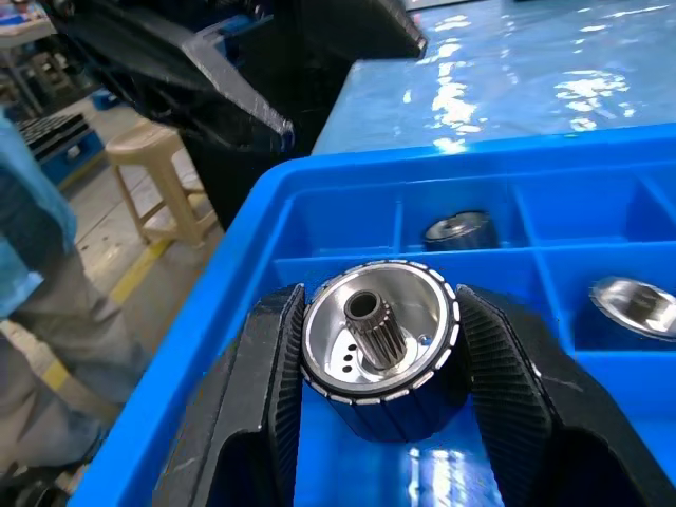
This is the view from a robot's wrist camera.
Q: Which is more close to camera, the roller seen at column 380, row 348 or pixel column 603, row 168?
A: The roller seen at column 380, row 348.
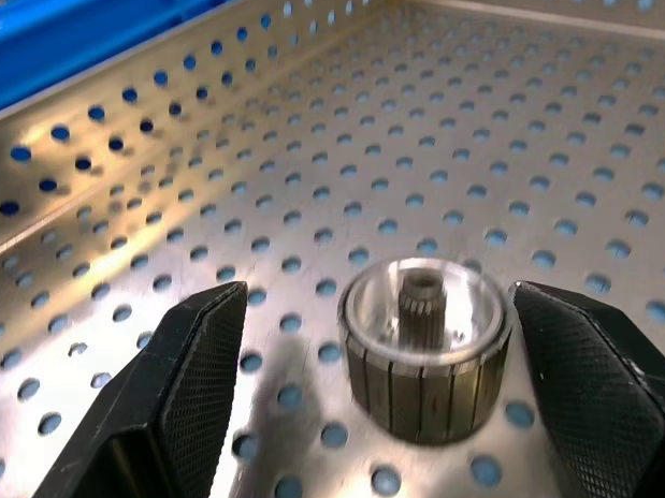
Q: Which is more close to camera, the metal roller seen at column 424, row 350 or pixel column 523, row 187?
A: The metal roller seen at column 424, row 350.
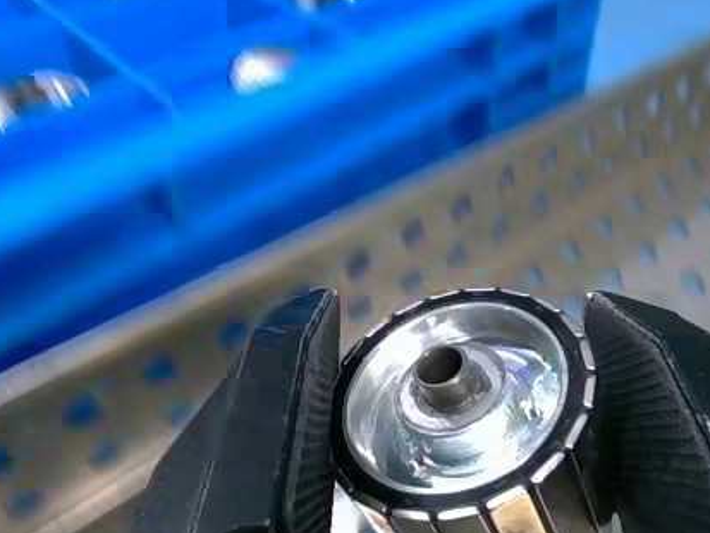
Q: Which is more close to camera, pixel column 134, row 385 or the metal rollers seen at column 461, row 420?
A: The metal rollers seen at column 461, row 420.
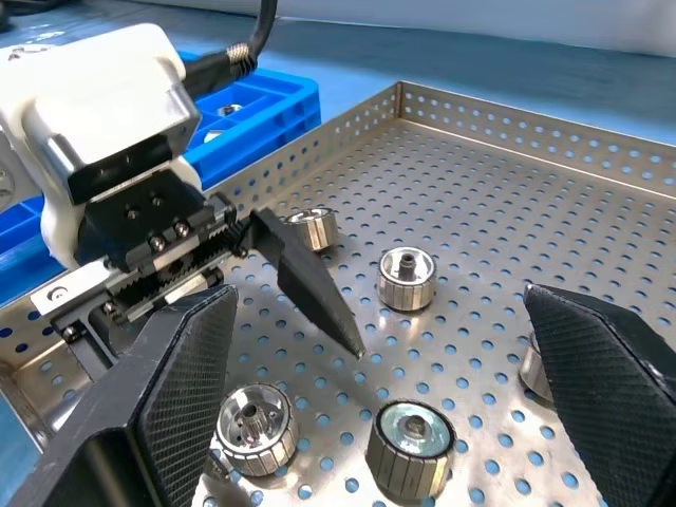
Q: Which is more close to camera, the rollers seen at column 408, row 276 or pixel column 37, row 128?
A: Pixel column 37, row 128.
